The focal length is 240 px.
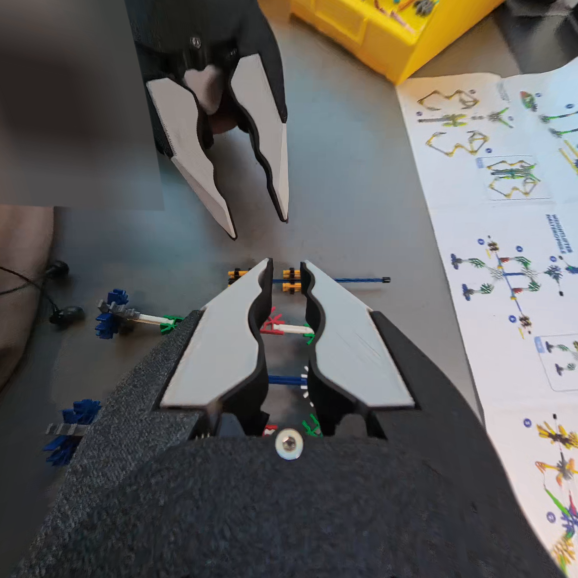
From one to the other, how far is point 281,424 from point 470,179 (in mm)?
309

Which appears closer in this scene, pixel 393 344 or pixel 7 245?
pixel 393 344

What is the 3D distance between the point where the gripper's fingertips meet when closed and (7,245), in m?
0.229

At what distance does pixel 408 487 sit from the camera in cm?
4.6

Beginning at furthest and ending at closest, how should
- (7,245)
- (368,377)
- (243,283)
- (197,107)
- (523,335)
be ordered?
(523,335), (7,245), (197,107), (243,283), (368,377)

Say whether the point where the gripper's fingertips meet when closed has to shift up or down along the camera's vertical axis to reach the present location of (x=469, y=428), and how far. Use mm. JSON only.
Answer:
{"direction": "down", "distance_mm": 48}

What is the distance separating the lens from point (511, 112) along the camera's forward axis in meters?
0.290

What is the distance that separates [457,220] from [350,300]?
0.717ft

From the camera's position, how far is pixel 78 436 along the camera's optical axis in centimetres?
15.5

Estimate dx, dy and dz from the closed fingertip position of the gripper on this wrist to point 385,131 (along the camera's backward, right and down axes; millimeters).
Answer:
(-124, 110, -166)

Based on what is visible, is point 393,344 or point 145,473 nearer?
point 145,473

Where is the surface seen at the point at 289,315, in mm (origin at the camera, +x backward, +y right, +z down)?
(-212, 1, 23)

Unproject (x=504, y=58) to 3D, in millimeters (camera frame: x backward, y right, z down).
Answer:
(-322, 285, -306)

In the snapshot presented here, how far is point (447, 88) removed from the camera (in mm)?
298

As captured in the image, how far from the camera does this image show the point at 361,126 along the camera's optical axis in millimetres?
278

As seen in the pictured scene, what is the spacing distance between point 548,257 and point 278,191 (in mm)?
273

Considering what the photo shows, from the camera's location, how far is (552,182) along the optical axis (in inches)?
10.33

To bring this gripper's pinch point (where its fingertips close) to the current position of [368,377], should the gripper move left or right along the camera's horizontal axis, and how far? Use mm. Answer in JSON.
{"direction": "right", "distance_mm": 23}

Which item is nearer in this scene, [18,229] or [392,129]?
[18,229]

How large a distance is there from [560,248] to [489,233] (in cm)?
7.0

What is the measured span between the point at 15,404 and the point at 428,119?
478 mm

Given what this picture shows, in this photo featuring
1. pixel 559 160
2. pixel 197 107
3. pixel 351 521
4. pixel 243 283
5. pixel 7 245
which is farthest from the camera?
pixel 559 160

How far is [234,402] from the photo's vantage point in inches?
2.61

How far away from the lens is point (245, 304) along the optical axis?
9.9cm

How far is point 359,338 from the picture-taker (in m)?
0.083

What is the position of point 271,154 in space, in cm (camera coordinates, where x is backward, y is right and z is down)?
(-17.0, -1.2, -9.4)

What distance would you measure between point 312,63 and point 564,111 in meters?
0.306
